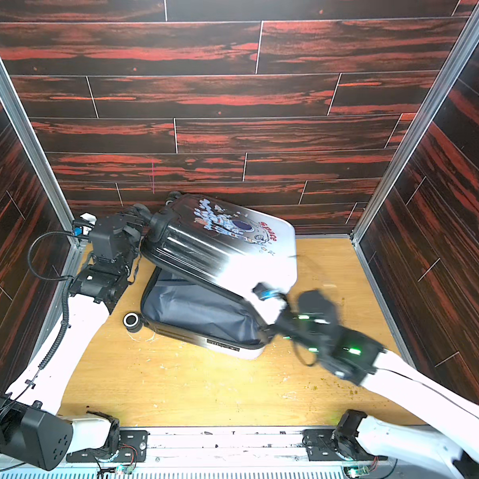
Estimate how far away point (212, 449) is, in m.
0.759
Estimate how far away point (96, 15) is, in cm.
68.5
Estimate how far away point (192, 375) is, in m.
0.872
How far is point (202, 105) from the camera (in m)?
0.838
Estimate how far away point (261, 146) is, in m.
0.935
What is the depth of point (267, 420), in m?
0.800
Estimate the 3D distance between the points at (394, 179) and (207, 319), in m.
0.809
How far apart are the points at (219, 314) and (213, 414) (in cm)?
29.6
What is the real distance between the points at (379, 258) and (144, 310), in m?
0.891
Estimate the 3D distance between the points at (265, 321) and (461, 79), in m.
0.833
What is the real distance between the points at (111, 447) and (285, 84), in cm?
101.3
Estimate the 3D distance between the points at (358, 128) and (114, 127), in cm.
75.0
